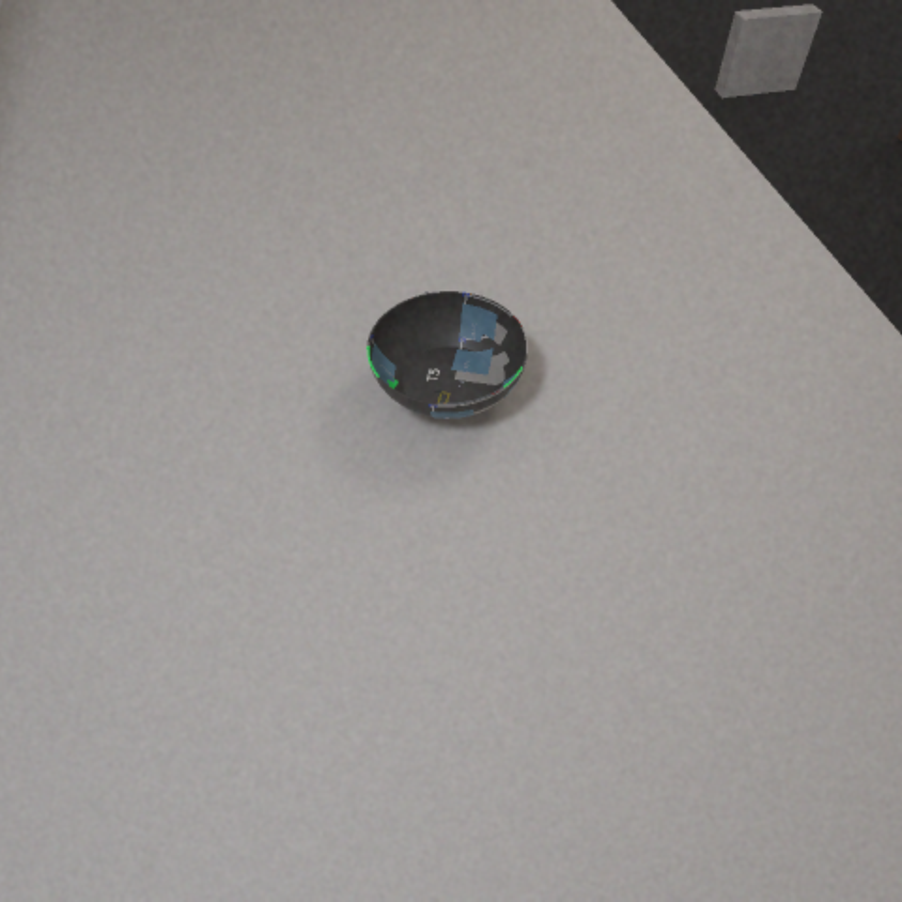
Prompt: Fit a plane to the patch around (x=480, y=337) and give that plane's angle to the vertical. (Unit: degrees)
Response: 42°.

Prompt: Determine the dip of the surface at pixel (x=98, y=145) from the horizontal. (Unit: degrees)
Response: 0°.

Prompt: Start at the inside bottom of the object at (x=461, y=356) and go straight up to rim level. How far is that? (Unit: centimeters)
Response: 4.7 centimeters.

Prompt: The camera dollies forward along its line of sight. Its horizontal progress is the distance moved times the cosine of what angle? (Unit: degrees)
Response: 53°.

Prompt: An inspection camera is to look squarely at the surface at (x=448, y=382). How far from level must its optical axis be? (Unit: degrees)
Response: 90°.

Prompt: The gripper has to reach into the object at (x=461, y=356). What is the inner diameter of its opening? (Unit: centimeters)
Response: 14.5 centimeters.

